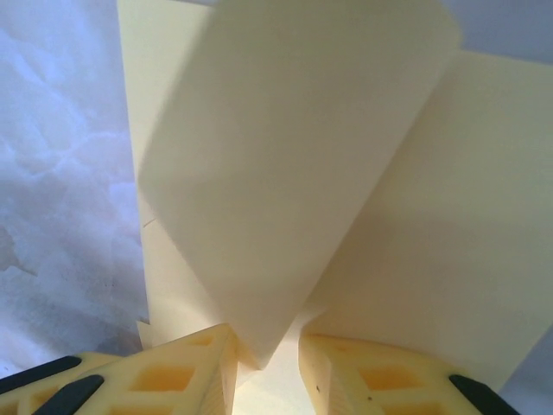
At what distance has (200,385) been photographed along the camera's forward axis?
0.060m

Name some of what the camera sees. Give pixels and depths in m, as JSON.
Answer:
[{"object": "paper", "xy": [294, 156], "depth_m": 0.063}, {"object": "desk", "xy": [60, 173], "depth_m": 0.098}]

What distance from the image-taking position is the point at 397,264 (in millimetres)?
64

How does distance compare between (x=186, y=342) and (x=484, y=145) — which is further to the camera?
(x=186, y=342)

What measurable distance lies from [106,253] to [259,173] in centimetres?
6.6

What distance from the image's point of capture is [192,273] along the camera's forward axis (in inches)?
3.59

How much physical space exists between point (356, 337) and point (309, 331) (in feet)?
0.036

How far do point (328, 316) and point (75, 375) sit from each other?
0.298 feet

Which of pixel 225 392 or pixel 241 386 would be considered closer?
pixel 225 392

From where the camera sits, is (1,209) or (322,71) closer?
(322,71)

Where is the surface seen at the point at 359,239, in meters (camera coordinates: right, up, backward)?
(0.016, -0.005, -0.065)

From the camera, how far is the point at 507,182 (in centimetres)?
5.1

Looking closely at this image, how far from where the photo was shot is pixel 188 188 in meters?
0.078

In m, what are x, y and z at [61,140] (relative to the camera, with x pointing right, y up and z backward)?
(-0.058, 0.019, -0.091)

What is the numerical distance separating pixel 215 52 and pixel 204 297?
0.062 m

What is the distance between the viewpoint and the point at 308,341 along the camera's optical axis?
8.1cm

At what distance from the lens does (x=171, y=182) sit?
8.0 centimetres

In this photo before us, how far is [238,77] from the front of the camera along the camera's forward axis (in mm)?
62
